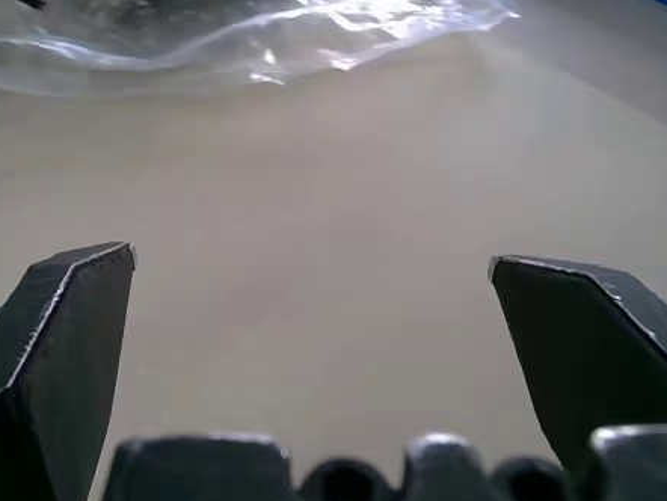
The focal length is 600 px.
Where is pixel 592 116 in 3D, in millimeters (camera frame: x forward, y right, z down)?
(275, 114, -60)

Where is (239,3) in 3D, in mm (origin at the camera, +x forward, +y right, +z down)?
(290, -47, -123)

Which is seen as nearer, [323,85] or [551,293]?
[551,293]

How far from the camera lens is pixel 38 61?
26.6cm

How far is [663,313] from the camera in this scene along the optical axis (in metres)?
0.073

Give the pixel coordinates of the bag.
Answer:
(296, 0)

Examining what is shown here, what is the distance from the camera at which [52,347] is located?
63 mm

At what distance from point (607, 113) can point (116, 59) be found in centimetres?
22.4

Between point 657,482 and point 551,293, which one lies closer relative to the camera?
point 657,482

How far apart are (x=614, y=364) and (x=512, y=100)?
0.226m

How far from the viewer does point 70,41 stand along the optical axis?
0.273 meters

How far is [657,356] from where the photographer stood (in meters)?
0.067

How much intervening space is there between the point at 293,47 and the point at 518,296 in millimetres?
221

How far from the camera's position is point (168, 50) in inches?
10.76

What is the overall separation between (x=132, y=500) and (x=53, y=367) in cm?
2.3

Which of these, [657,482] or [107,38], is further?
[107,38]

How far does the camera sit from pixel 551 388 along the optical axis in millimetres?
88

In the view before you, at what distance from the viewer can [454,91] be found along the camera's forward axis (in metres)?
0.278
